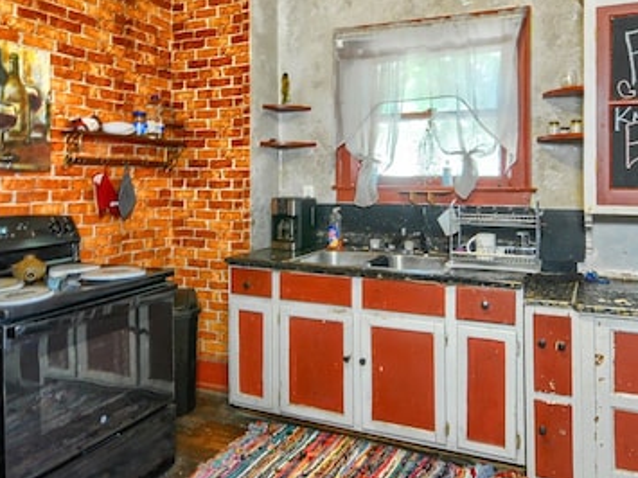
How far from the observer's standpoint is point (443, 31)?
3.26 m

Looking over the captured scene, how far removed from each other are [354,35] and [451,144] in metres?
0.97

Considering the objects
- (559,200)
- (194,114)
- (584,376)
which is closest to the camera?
(584,376)

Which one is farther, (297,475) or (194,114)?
(194,114)

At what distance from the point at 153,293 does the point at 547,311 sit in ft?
5.77

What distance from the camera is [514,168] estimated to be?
3.17m

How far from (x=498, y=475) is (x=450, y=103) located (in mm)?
2025

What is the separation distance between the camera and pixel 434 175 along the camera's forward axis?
3.37 meters

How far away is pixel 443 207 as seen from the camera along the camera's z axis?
3351 mm

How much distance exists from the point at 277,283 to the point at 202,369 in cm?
100

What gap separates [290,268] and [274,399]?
764 mm

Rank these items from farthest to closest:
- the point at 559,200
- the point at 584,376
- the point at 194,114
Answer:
the point at 194,114 → the point at 559,200 → the point at 584,376

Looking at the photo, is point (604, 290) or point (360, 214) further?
point (360, 214)

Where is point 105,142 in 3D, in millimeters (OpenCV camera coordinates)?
(-1240, -563, 3289)

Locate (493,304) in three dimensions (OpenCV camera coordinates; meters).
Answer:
(0.82, 0.31, 2.60)

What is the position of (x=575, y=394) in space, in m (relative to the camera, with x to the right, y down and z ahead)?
(1.11, 0.67, 2.38)

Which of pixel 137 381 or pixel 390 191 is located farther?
pixel 390 191

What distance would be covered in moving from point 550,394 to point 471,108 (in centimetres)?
164

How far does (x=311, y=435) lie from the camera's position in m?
3.02

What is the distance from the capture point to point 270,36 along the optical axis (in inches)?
146

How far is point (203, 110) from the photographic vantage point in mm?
3682

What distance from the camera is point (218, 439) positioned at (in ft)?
9.89

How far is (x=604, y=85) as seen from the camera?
2.51 metres
